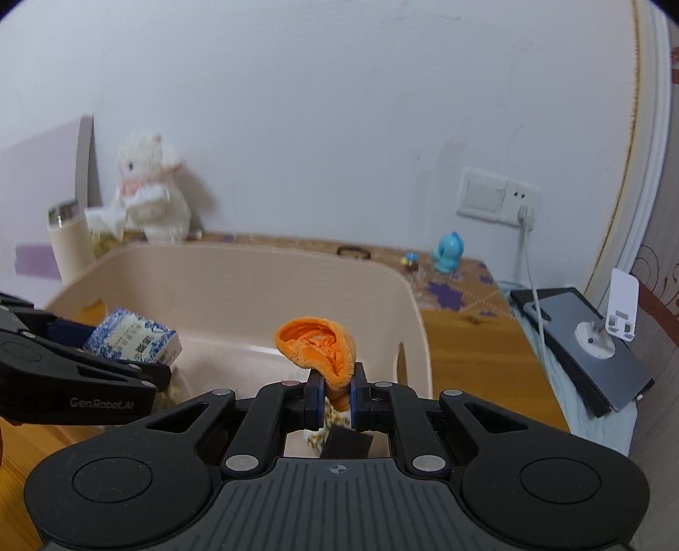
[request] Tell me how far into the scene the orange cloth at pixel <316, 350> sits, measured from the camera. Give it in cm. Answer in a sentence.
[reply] The distance between the lens and the orange cloth at pixel <316, 350> is 13.3 cm.
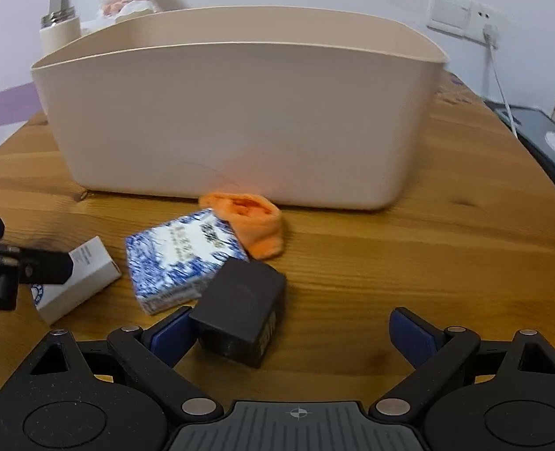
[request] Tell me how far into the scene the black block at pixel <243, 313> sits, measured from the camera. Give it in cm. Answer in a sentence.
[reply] The distance between the lens and the black block at pixel <243, 313> is 12.5 cm.
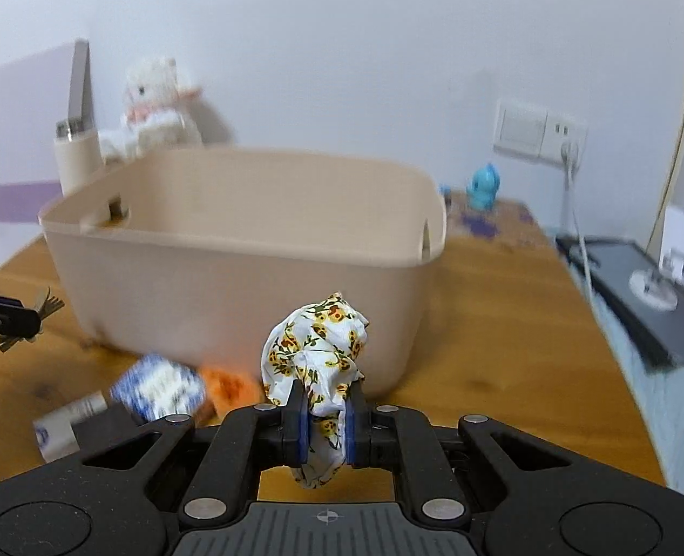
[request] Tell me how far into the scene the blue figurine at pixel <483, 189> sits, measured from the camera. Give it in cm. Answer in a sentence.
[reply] The distance between the lens and the blue figurine at pixel <483, 189> is 59.7 cm.
